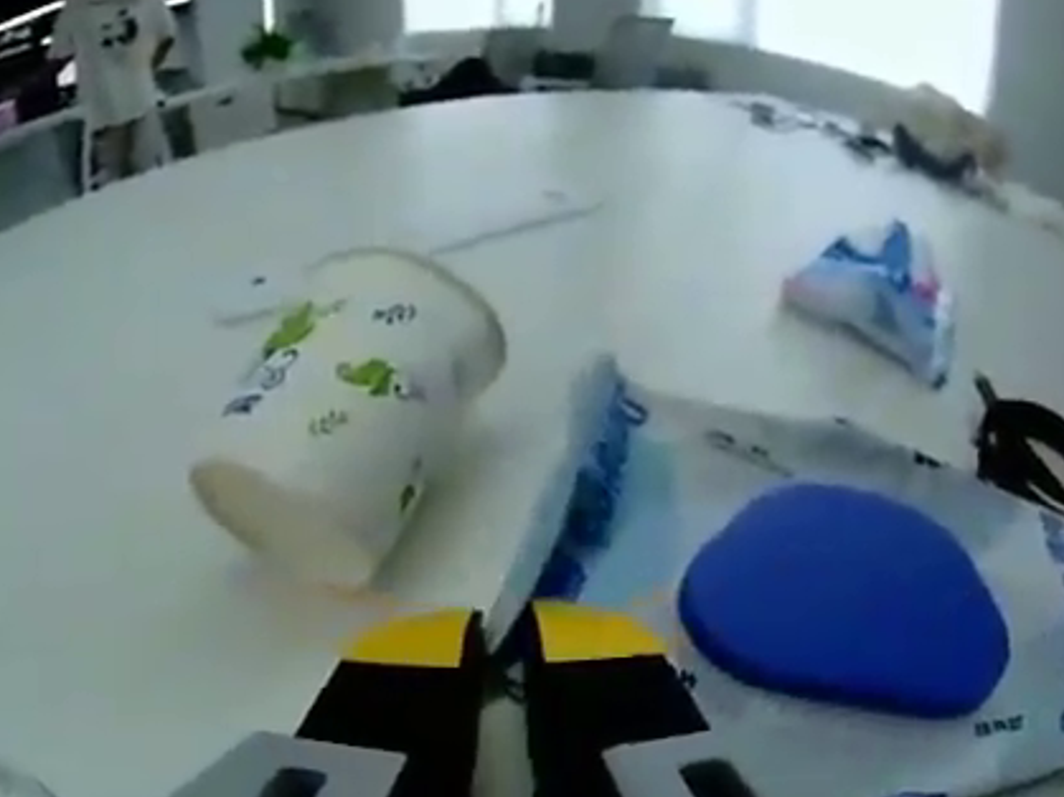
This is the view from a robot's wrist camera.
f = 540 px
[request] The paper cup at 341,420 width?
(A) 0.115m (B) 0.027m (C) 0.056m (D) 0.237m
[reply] (C)
